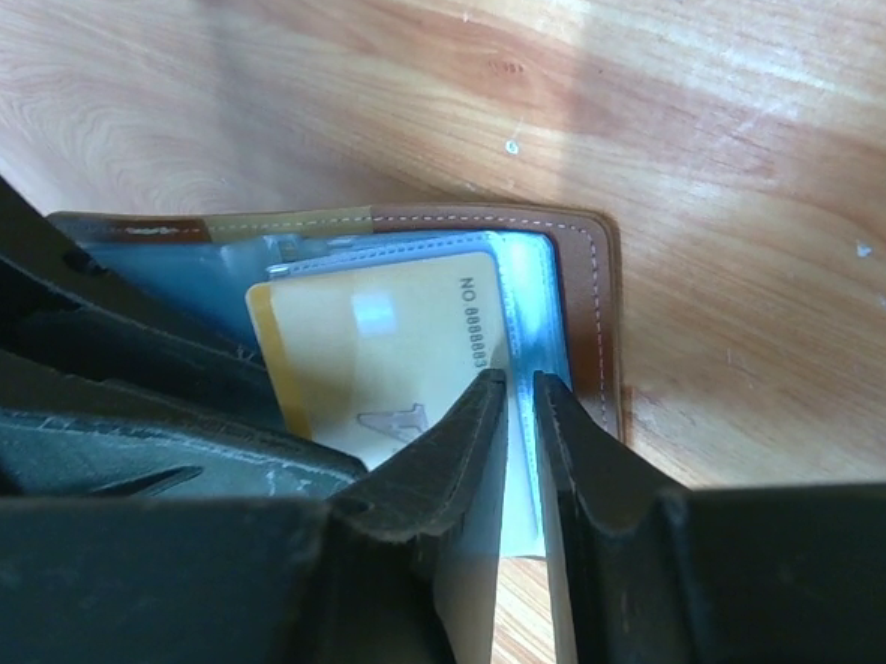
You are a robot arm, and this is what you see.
From the camera, how far is the gold credit card in centimeters? A rough figure will do.
=> 14
do i go right to grab the gold credit card? True or false?
=> False
